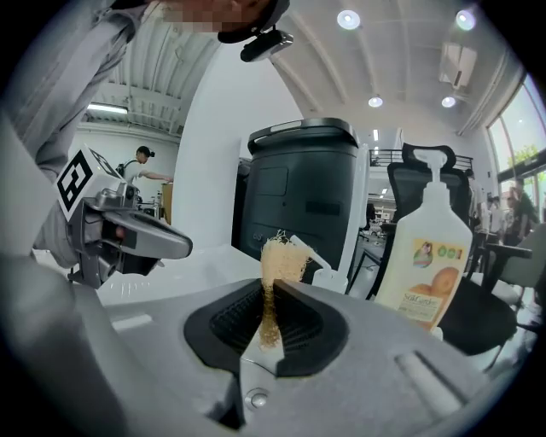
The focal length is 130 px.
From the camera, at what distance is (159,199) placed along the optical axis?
1.325m

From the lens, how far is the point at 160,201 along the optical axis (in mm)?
1265

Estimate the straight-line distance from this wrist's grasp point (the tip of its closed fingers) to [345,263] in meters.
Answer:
0.131

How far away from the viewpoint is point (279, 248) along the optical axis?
116 millimetres

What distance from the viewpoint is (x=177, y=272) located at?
33.4 cm

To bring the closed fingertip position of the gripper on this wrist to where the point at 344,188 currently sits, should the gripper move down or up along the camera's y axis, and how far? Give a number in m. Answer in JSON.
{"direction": "up", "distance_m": 0.145}

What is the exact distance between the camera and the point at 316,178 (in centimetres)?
44.0

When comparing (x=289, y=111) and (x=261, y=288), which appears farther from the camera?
(x=289, y=111)

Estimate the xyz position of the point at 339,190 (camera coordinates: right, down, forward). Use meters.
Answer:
(0.235, -0.083, 0.413)

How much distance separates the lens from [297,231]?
47.0 cm

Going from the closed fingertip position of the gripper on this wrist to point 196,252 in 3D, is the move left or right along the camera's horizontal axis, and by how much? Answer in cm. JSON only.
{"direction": "left", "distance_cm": 27.5}

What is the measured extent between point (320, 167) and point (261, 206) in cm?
28.8

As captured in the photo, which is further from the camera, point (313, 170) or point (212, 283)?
point (313, 170)

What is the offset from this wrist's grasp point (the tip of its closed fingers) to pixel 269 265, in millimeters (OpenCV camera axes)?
(5, -8, 5)

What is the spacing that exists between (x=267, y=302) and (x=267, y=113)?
7.293 ft

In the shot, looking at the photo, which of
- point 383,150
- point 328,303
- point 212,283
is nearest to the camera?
point 328,303

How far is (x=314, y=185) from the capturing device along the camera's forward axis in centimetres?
44.4

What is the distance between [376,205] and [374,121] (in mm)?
3403

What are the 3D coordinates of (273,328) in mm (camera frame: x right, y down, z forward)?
(2, 105, 96)

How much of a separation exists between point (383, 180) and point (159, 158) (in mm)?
7289

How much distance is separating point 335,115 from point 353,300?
21.669 ft

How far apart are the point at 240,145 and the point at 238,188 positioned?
37.7cm

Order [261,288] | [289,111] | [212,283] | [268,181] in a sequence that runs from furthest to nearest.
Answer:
[289,111]
[268,181]
[212,283]
[261,288]

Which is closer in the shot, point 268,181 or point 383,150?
point 268,181

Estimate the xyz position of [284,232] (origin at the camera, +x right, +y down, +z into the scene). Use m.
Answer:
(0.051, 0.070, 0.497)

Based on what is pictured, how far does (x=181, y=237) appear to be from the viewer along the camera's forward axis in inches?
4.91

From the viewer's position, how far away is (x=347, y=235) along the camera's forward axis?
0.166 meters
